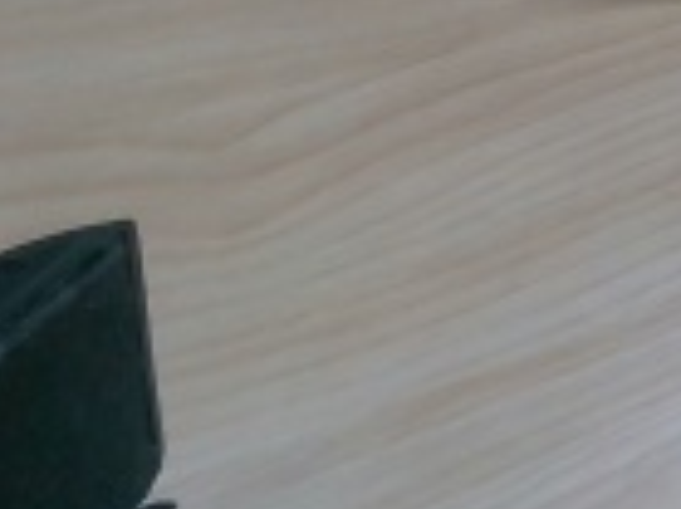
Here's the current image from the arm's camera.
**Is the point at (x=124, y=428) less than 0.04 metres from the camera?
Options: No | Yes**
No

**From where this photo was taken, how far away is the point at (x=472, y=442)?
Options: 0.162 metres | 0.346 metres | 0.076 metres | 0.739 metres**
0.162 metres

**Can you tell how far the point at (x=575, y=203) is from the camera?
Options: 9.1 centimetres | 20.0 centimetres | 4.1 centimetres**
20.0 centimetres

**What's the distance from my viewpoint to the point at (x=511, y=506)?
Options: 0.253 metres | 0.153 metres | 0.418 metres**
0.153 metres

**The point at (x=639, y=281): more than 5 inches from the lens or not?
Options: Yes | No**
Yes

